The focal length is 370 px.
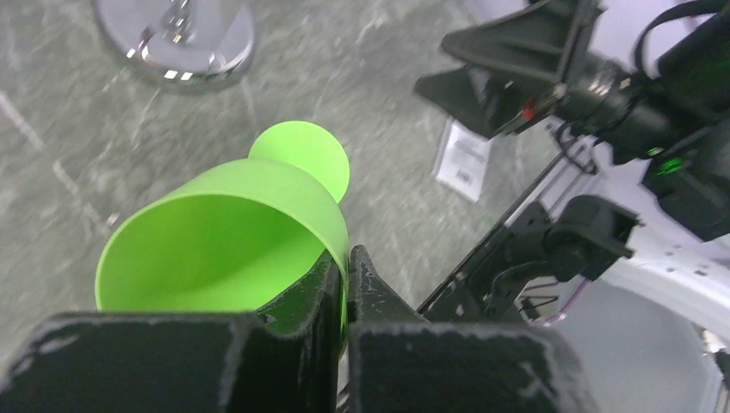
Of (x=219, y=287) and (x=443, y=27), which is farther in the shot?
(x=443, y=27)

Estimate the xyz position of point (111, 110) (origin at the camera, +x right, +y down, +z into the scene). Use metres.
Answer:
(-0.226, -0.088, 0.328)

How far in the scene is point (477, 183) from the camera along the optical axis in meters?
0.509

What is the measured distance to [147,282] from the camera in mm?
138

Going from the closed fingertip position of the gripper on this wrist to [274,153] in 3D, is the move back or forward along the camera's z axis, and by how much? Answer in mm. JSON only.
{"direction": "forward", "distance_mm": 103}

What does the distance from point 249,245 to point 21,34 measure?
31.7 cm

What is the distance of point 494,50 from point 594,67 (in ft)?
0.266

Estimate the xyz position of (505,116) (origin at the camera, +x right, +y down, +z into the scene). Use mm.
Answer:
(118, -77, 309)

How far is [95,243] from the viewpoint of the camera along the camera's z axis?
0.301m

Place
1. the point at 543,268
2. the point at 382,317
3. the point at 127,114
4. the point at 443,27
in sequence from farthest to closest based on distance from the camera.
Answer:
the point at 443,27, the point at 543,268, the point at 127,114, the point at 382,317

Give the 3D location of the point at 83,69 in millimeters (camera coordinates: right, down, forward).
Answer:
(-249, -124, 325)

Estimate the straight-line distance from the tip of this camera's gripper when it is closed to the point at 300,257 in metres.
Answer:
0.041

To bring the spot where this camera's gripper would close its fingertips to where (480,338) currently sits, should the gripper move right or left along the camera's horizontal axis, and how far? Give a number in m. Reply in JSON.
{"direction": "right", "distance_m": 0.017}

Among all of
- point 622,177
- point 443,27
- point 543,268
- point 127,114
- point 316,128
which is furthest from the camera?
point 622,177

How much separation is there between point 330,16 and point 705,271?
1.613 feet

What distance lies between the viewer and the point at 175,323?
3.4cm

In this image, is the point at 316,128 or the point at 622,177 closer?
the point at 316,128

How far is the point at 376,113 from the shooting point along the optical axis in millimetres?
464

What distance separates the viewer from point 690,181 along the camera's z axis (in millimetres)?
277

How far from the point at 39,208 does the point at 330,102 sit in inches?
11.39

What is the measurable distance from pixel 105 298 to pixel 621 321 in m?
0.703

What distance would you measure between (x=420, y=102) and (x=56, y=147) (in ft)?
1.300

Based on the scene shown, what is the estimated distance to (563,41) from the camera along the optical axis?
0.247 meters

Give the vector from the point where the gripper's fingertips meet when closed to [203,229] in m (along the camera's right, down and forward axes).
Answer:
(-0.063, -0.009, 0.010)

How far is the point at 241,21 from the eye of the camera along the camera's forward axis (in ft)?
1.271

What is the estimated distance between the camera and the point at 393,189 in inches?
17.69

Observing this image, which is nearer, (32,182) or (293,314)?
(293,314)
